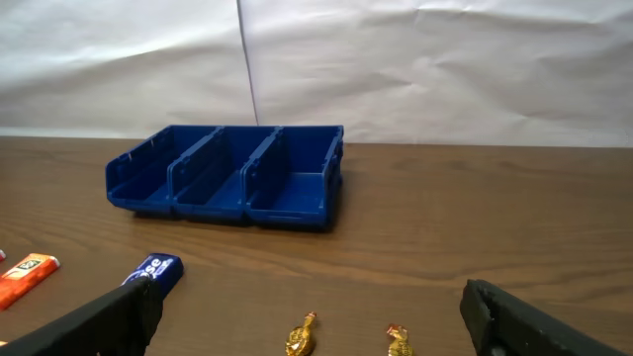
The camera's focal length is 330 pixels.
Question: If a crop mistakenly cut the part of the blue box at column 179, row 164 out of the photo, which half was kept, right or left?
Answer: right

Question: If the image were flipped top to bottom before planning, on which side, right or left, would the blue box at column 179, row 164 appear?
Answer: left

